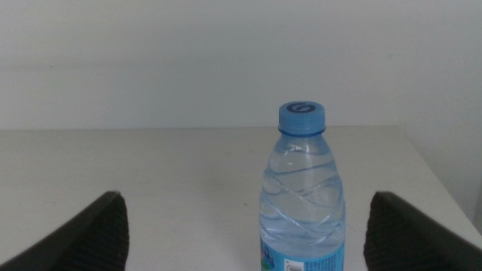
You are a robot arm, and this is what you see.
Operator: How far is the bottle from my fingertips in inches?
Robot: Approx. 6.5 inches.
